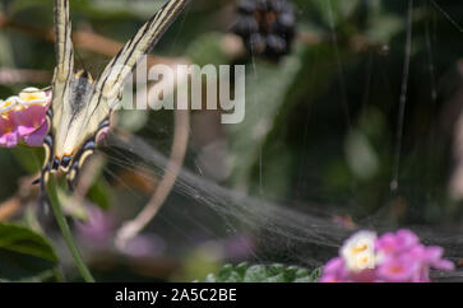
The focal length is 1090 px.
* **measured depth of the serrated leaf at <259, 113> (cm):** 27.7
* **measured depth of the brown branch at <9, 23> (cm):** 28.9
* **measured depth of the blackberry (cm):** 27.5
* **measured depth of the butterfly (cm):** 22.5
